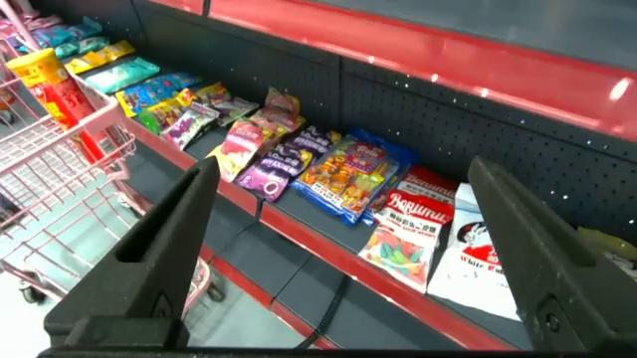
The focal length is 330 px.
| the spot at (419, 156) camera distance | 75.9 centimeters |
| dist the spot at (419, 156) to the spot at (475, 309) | 35.0 centimeters |
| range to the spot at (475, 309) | 52.6 centimeters |
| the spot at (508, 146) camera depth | 62.4 centimeters |
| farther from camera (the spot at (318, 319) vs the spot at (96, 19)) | the spot at (96, 19) |
